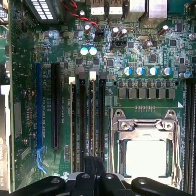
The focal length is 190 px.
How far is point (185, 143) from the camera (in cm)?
20.5
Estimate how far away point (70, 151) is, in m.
0.200
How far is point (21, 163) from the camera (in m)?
0.154
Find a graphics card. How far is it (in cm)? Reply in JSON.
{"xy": [4, 146], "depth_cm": 13.8}
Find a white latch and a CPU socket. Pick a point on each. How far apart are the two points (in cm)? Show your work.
White latch: at (93, 76), depth: about 18.5 cm
CPU socket: at (148, 153), depth: about 20.0 cm
Offset in the image plane: about 9.9 cm
Depth offset = 20.0 - 18.5 = 1.5 cm
Total distance = sqrt(offset in the image plane^2 + depth offset^2) = sqrt(9.9^2 + 1.5^2) = 10.0 cm
